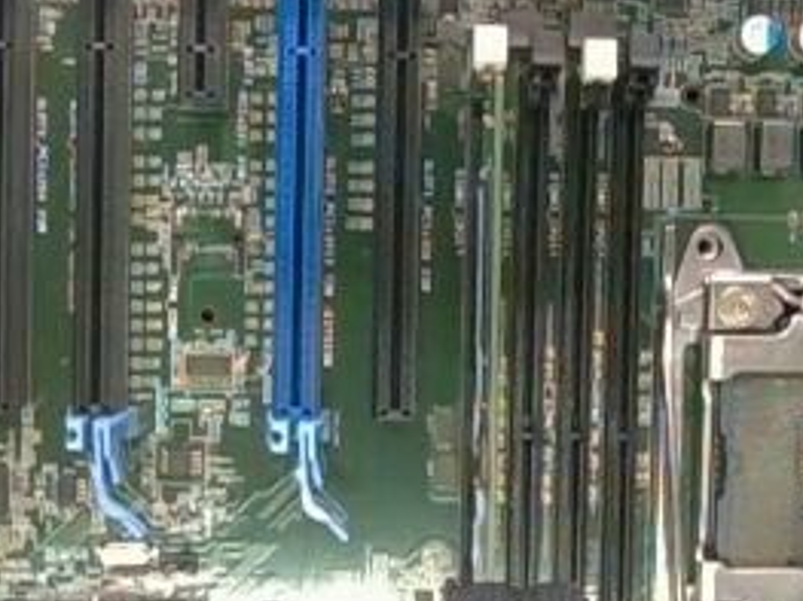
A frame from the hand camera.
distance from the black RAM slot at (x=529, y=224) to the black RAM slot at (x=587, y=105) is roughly 1 inch
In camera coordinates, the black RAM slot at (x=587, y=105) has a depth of 10 inches.
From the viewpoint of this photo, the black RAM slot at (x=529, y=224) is 10 inches away.
